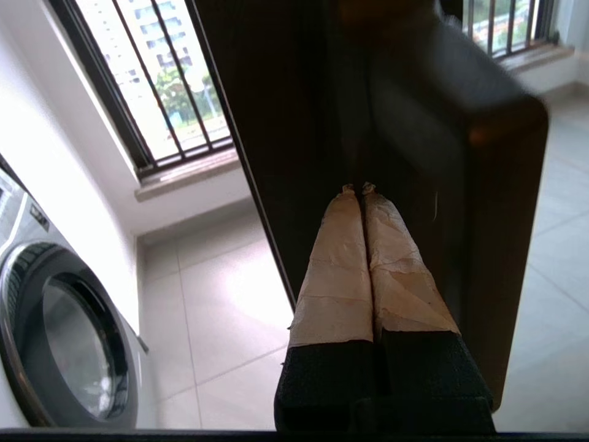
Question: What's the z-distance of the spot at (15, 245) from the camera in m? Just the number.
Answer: 0.82

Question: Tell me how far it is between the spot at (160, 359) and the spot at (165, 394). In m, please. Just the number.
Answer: 0.15

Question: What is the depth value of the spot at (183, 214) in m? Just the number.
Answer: 1.92

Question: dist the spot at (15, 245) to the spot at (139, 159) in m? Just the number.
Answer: 1.20

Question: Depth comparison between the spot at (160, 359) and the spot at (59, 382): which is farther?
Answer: spot at (160, 359)

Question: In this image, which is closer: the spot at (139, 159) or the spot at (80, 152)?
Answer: spot at (80, 152)

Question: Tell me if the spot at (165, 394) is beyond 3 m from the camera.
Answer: no

